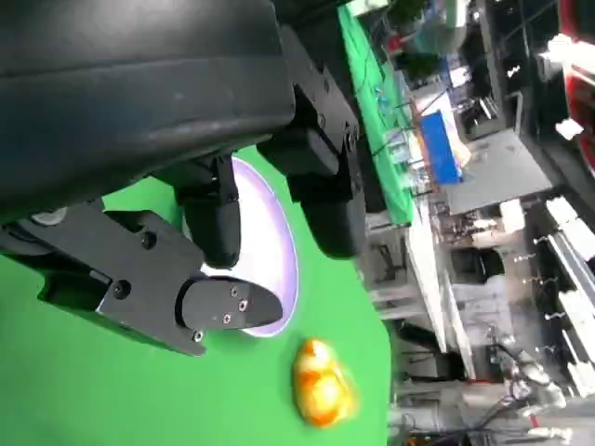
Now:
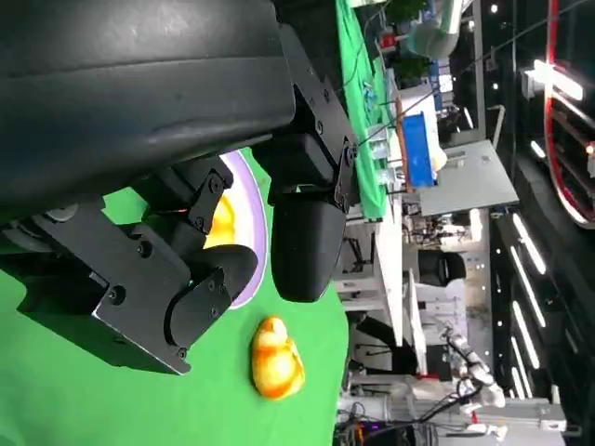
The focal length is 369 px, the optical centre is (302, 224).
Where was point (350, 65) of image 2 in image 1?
[360, 73]
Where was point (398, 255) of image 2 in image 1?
[430, 257]
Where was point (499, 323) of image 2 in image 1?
[546, 317]
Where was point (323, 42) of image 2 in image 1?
[329, 54]
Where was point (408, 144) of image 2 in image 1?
[428, 143]
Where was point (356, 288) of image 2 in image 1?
[391, 296]
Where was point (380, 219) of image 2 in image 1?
[409, 224]
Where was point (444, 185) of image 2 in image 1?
[470, 180]
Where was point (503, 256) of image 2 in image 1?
[541, 246]
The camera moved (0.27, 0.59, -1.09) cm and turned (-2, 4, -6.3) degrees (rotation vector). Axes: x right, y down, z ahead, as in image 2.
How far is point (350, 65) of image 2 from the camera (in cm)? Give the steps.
In image 1: (360, 73)
Lens distortion: small
With the camera's turn undone = (360, 73) rotated by (2, -4, 6.3) degrees = (351, 65)
Shift in x = 351 - 350 = 1 px, too small to triangulate
Depth ≈ 97.3 cm
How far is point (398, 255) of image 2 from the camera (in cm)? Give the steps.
In image 1: (430, 257)
Lens distortion: small
With the camera's turn undone = (430, 257) rotated by (2, -4, 6.3) degrees = (398, 256)
Shift in y = 256 - 255 = 1 px, too small to triangulate
Depth ≈ 167.0 cm
